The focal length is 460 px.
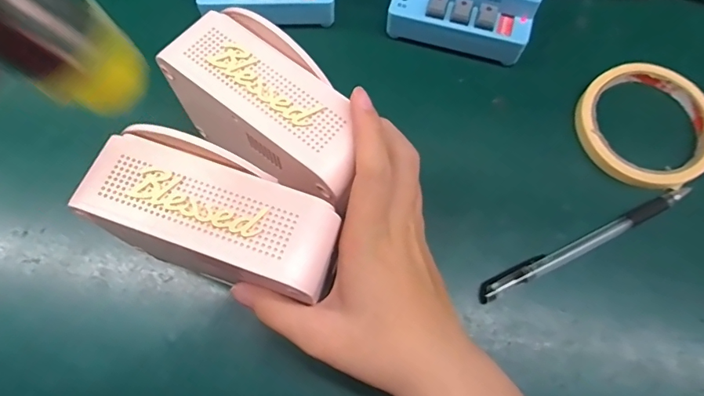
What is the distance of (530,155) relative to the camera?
33.1cm

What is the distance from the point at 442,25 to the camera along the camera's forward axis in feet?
1.096

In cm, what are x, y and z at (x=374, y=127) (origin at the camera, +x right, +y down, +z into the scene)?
(1.0, -3.3, 21.7)

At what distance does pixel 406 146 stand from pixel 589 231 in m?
0.149

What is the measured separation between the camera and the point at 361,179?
21.9 centimetres

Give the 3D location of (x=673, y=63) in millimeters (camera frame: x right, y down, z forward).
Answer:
(244, -103, 356)

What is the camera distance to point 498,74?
0.347m

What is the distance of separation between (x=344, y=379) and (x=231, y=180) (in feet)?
0.549

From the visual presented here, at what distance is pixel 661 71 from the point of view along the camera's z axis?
1.104 ft

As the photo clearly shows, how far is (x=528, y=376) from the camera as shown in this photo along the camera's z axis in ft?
2.502

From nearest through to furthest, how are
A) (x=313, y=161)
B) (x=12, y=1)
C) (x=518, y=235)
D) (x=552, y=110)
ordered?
(x=12, y=1) < (x=313, y=161) < (x=518, y=235) < (x=552, y=110)

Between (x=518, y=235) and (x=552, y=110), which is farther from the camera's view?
(x=552, y=110)

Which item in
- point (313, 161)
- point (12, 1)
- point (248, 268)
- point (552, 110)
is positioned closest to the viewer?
point (12, 1)

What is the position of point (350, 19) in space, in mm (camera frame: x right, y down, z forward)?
(-1, -144, 372)

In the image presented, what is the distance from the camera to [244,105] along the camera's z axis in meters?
0.229

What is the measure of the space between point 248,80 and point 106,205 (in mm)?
91

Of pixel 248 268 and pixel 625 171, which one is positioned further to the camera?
pixel 625 171

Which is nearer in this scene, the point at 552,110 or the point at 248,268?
the point at 248,268

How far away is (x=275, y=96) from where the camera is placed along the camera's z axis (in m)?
0.230

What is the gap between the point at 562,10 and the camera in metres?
0.367

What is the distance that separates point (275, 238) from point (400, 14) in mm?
211

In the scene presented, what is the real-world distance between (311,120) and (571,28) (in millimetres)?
253
